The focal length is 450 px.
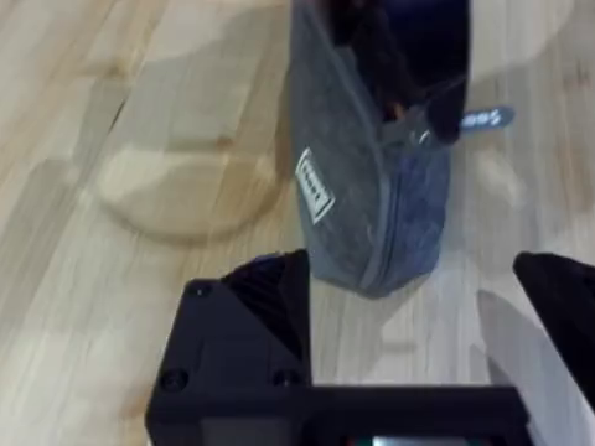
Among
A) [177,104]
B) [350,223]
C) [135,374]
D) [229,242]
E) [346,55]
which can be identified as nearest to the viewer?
[346,55]

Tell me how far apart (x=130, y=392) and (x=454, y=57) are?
0.733 feet

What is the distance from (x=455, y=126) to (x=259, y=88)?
8.40 inches

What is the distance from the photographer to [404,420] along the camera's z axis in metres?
0.10

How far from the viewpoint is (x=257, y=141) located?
0.32 meters

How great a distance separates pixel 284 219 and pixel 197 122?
0.10 meters

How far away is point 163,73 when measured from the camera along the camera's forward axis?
35.3 cm

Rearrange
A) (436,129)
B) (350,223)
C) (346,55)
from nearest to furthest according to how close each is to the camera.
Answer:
(436,129), (346,55), (350,223)

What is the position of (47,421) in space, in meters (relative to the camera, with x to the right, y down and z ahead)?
(-0.130, 0.104, 0.239)

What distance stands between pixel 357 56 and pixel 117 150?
0.20 m

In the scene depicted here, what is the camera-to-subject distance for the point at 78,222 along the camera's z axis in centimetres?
29.5

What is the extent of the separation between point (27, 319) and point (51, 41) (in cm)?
23.6

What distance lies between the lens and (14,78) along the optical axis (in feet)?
1.18

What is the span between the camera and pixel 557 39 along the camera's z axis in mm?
352

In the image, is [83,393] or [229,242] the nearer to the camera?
[83,393]

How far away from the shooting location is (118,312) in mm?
265

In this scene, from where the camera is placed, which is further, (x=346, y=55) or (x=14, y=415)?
(x=14, y=415)

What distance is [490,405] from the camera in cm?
9.8

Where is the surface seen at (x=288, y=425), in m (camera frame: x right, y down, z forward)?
(-0.002, 0.046, 0.102)

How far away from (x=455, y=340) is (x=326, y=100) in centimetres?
14.7

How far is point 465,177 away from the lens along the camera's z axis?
29.6 cm

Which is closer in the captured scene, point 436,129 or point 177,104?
point 436,129

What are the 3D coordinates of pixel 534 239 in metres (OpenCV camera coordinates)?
(0.146, 0.010, 0.272)
